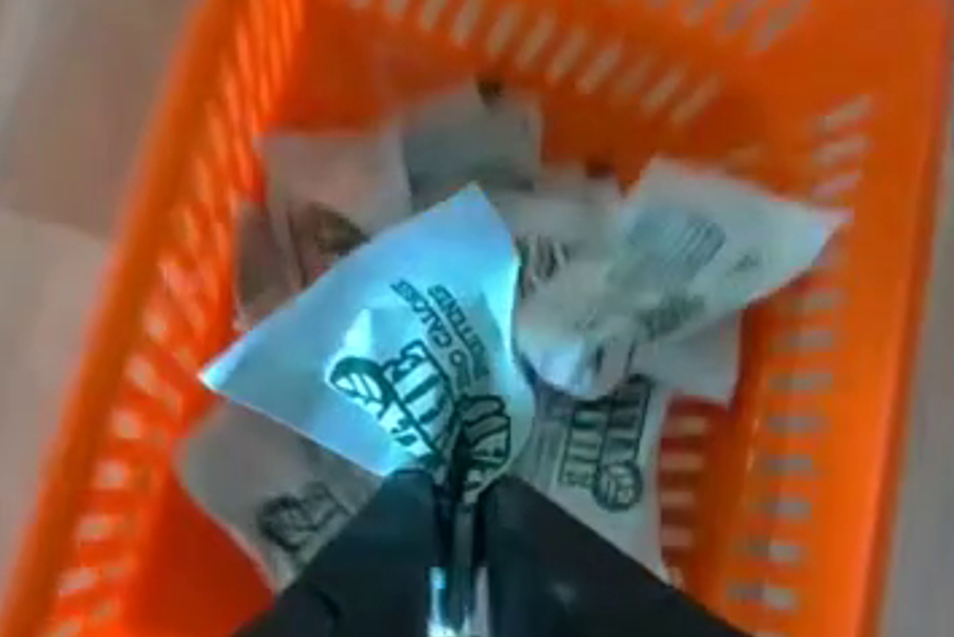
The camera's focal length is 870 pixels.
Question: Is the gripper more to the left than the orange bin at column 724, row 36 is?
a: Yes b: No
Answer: a

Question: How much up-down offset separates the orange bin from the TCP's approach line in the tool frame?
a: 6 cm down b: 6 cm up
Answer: b

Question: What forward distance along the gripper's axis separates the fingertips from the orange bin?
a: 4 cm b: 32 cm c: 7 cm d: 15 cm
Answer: c

